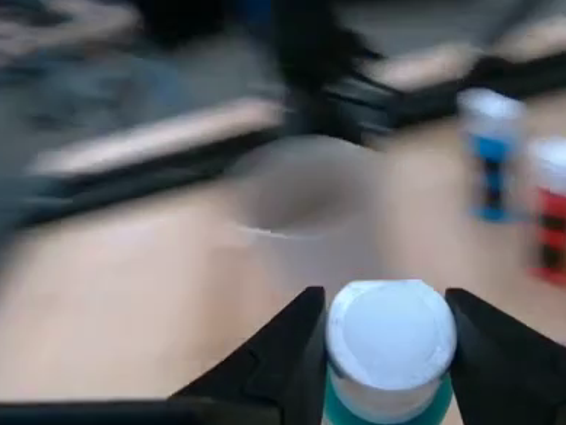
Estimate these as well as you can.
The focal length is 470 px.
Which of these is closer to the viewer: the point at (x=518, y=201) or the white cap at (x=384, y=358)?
The white cap at (x=384, y=358).
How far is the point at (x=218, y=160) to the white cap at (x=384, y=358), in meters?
Around 0.481 m.
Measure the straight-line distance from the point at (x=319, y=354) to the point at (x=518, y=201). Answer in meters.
Around 0.345 m.
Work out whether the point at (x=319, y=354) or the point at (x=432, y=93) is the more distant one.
The point at (x=432, y=93).
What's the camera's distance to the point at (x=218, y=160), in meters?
Around 0.551 m.
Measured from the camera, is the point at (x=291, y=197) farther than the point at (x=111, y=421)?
Yes.
